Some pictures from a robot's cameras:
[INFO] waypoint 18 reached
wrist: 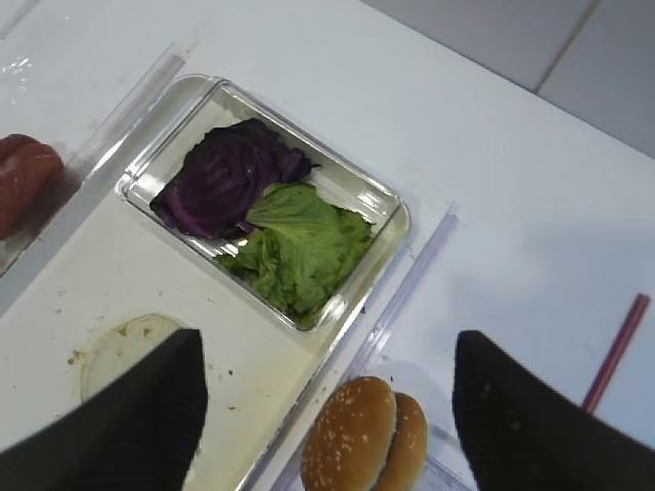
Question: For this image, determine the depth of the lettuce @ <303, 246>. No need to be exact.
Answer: approx. 402 millimeters

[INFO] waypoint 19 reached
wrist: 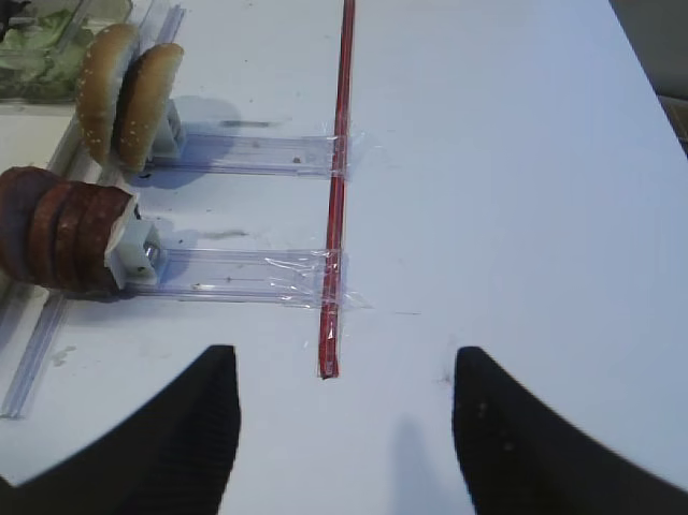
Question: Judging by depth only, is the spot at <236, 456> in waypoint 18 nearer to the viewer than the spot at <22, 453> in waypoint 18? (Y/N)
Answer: N

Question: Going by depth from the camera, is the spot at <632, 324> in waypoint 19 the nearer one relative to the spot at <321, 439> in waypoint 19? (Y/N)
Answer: N

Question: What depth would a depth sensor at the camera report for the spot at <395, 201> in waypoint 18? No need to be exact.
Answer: approx. 436 millimeters

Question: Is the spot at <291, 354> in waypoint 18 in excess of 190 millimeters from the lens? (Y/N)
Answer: Y

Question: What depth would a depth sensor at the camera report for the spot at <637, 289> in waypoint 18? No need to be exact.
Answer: approx. 430 millimeters

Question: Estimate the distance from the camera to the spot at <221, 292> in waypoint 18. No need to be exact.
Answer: approx. 428 millimeters

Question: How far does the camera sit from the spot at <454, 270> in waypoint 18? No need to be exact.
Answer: approx. 436 millimeters

